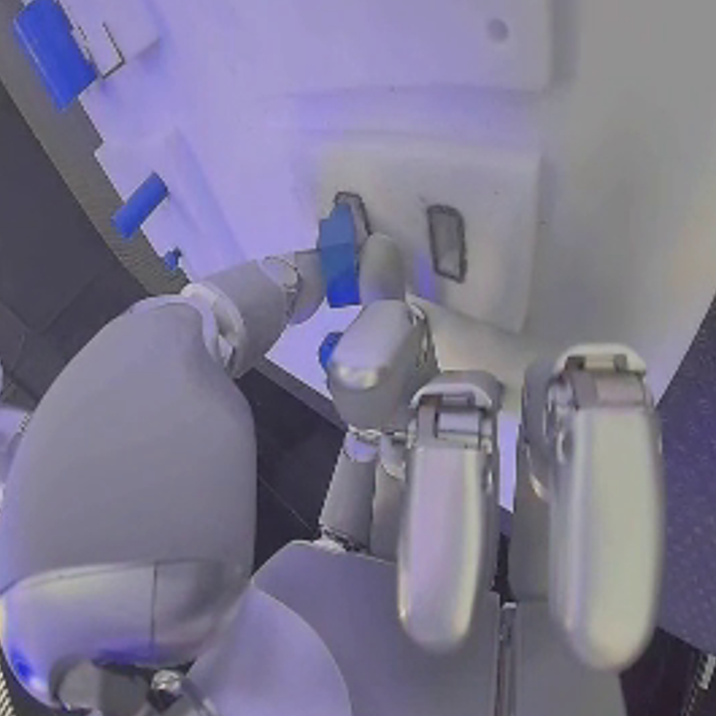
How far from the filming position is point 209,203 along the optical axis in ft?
0.65

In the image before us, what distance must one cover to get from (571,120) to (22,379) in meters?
1.30

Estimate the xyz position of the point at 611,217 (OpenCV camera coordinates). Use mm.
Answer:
(64, -27, 78)

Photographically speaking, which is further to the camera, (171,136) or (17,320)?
(17,320)

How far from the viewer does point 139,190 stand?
0.18m

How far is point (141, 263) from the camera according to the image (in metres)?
0.47

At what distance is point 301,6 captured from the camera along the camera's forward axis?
7.8 cm

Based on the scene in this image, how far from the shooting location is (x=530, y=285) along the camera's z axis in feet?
0.35

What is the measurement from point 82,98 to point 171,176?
14.1 centimetres

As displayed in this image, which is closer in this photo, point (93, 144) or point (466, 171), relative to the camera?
point (466, 171)

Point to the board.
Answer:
(544,12)

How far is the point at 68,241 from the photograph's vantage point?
0.82 meters

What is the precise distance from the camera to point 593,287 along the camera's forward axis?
0.310ft

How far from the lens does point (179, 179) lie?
0.18 m

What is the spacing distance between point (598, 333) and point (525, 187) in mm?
49

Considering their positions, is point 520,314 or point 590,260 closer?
point 590,260

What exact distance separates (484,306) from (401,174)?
0.04 meters

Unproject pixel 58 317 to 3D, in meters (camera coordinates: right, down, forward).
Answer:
(-0.899, -0.092, 0.854)
